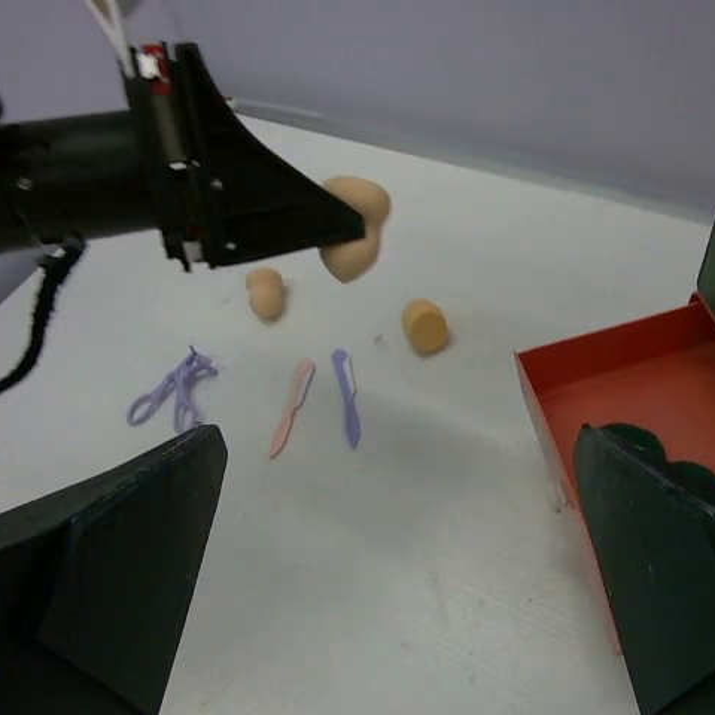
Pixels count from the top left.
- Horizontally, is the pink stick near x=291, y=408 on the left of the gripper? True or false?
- True.
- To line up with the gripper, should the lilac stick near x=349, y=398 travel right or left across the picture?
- Right.
